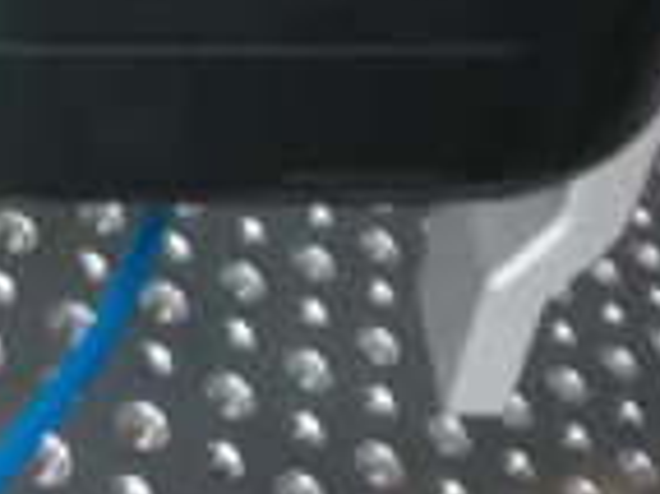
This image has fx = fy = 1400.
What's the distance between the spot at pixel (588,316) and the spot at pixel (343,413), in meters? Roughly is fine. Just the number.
0.08
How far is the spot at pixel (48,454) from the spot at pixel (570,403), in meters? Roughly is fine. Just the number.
0.12
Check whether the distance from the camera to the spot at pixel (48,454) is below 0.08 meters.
No.
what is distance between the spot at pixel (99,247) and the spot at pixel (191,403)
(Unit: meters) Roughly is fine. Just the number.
0.03
